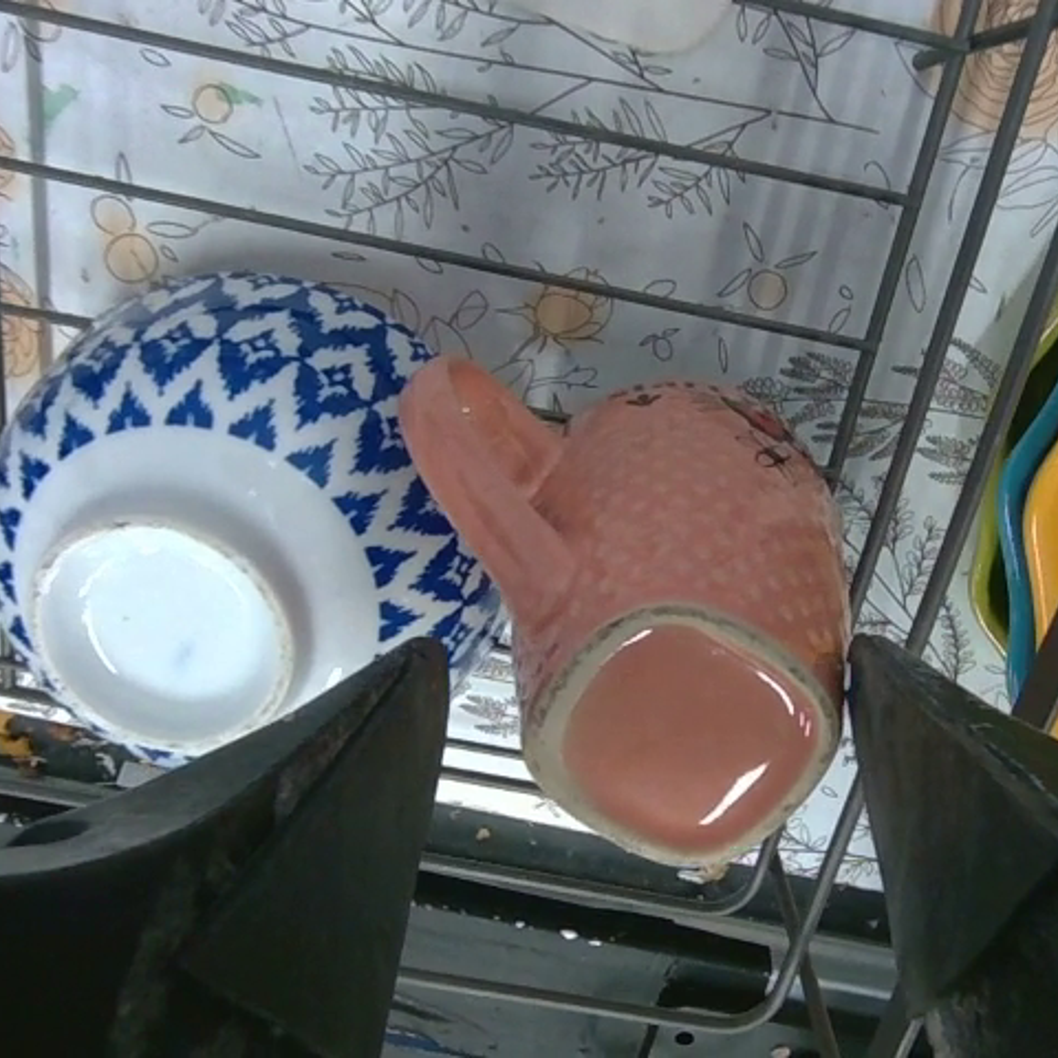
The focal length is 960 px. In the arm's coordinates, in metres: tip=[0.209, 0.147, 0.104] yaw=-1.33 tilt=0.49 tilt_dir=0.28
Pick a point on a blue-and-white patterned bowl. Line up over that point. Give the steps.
Blue-and-white patterned bowl: pixel (223, 545)
Where the gripper would land: (645, 656)
Offset right in the picture ≈ -0.074 m
Offset up in the picture ≈ 0.011 m
Picture right, in the arm's axes = (cos(yaw), sin(yaw)) = (cos(-1.33), sin(-1.33)) = (0.238, -0.971)
Picture up, in the arm's axes = (-sin(yaw), cos(yaw)) = (0.971, 0.238)
Move = offset right × picture right + offset up × picture up = -0.074 × (0.238, -0.971) + 0.011 × (0.971, 0.238) = (-0.007, 0.074) m
New position = tip + move = (0.209, 0.147) + (-0.007, 0.074) = (0.202, 0.221) m
Length of the move = √((-0.007)² + 0.074²) = 0.074 m
Already lined up (within 0.02 m)? 0.074 ≥ 0.02, so no
